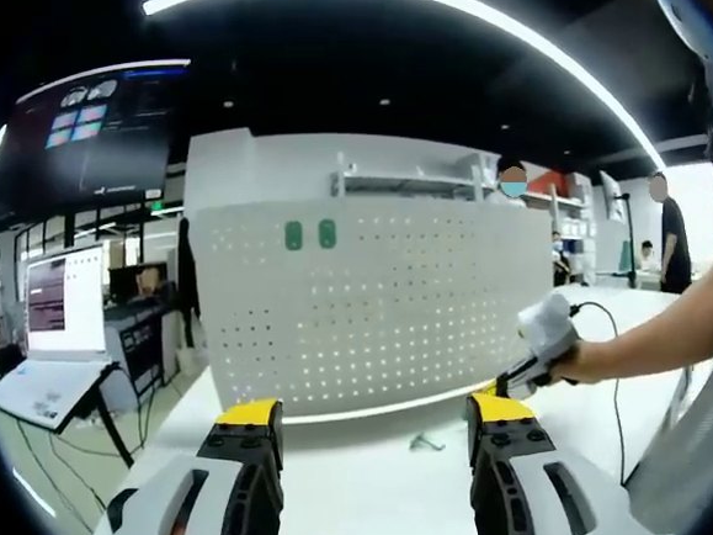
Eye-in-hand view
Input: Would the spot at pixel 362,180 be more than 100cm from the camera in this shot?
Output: Yes.
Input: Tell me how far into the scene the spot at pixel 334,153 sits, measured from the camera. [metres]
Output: 2.894m.
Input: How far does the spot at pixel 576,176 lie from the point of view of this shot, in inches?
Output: 132.0in.
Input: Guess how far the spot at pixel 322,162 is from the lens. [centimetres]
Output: 286.5cm.
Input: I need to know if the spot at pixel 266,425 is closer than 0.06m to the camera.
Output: No.
